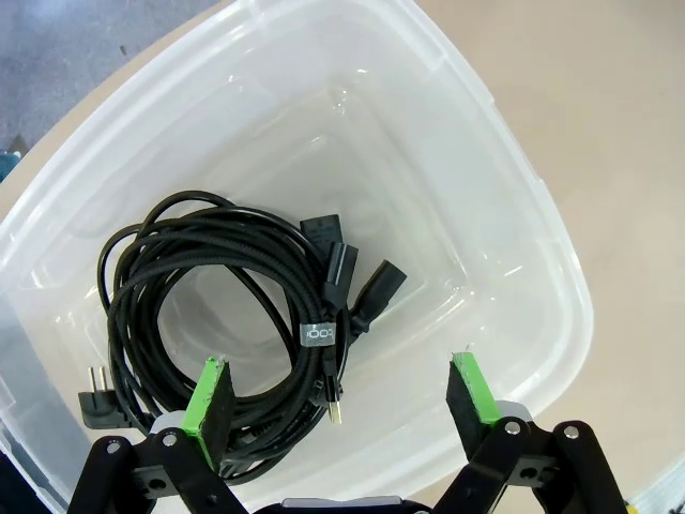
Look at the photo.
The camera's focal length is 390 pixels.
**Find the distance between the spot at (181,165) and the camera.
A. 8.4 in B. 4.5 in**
A

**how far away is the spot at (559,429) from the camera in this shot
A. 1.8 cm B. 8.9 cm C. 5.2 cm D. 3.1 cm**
B

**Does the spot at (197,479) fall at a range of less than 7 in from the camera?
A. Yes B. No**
A

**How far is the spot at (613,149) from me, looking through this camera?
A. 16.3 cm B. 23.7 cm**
B

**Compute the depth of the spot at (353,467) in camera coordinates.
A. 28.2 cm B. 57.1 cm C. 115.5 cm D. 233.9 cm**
A

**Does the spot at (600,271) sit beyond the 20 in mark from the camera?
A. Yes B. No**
B

